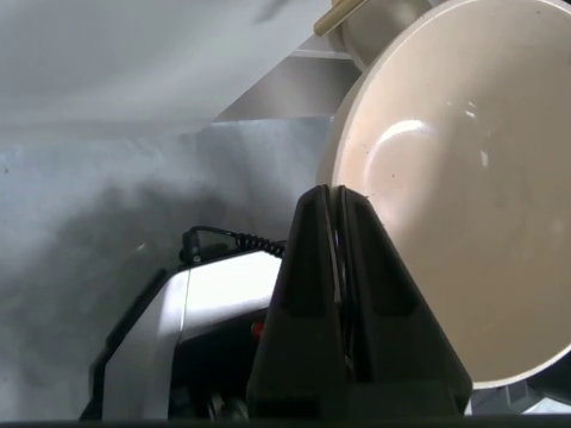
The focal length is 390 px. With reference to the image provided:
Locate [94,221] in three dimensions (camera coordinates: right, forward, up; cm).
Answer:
(-34.0, 70.4, -1.4)

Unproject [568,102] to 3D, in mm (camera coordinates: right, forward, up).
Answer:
(127, 166, 50)

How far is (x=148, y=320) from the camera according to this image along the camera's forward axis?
1.695ft

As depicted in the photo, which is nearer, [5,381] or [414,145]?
[414,145]

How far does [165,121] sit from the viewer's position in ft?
1.943

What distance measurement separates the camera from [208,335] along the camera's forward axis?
550 mm

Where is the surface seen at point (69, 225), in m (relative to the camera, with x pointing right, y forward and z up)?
(-0.375, 0.686, -0.020)

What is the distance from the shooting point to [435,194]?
7.92 inches

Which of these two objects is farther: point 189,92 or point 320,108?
point 320,108

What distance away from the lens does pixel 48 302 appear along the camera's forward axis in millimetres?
673

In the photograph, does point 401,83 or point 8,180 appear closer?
point 401,83

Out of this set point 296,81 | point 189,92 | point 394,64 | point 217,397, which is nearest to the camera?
point 394,64

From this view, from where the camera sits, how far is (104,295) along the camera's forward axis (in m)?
0.713

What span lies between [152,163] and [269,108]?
25.0cm

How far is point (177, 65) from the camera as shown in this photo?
364mm

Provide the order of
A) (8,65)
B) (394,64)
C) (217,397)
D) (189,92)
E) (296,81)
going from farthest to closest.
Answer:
1. (296,81)
2. (217,397)
3. (189,92)
4. (8,65)
5. (394,64)

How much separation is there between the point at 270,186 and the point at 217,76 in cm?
46.0

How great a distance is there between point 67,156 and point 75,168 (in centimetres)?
2.3

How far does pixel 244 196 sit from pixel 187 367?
1.297 ft

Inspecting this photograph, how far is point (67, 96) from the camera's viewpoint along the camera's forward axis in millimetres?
393

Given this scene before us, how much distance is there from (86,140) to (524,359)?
72.7 centimetres

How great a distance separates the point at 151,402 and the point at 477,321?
468 mm

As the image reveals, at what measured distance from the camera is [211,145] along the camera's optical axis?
2.649 feet
